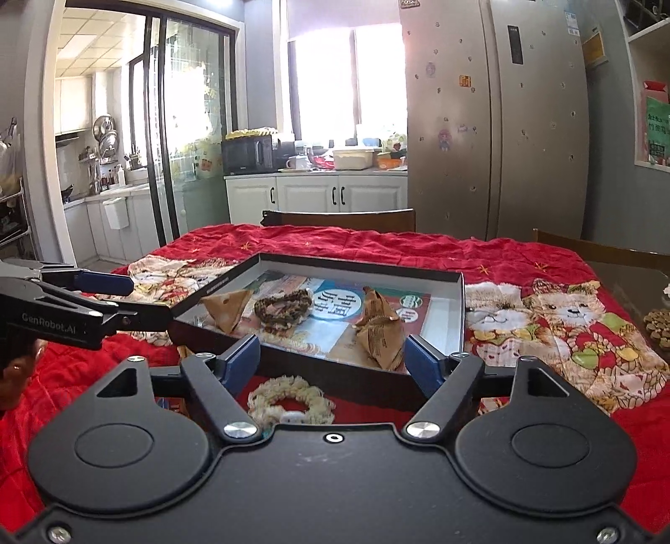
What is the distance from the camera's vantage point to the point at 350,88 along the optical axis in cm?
207.5

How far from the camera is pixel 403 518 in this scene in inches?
1.34

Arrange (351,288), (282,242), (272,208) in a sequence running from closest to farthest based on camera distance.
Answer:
1. (351,288)
2. (282,242)
3. (272,208)

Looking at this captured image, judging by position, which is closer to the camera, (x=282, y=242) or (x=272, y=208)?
(x=282, y=242)

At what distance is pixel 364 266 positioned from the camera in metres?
0.439

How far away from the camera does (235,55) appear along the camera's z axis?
2.057 m

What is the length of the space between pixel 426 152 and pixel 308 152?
104.8 centimetres

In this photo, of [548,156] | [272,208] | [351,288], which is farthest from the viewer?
[272,208]

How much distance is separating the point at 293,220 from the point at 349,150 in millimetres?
1152

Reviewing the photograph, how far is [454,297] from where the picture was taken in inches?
15.07

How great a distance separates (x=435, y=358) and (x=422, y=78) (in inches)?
56.58

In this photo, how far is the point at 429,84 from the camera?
1.187 metres

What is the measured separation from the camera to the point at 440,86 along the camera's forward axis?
1.172 metres

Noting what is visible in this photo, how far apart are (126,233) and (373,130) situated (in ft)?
7.921

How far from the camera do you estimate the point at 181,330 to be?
1.018ft

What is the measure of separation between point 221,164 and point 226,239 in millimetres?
1860

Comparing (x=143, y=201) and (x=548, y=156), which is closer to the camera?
(x=548, y=156)

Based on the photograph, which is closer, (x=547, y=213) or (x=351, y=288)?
(x=351, y=288)

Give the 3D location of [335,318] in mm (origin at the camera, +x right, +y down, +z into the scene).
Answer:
(2, 65, 369)

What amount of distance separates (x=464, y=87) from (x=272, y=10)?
5.991 feet

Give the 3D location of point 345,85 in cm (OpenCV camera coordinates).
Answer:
(9.0, -133.9, 207.6)

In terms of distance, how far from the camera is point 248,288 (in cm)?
45.2

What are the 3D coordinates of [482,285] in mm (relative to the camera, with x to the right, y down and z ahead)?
(215, 32, 417)
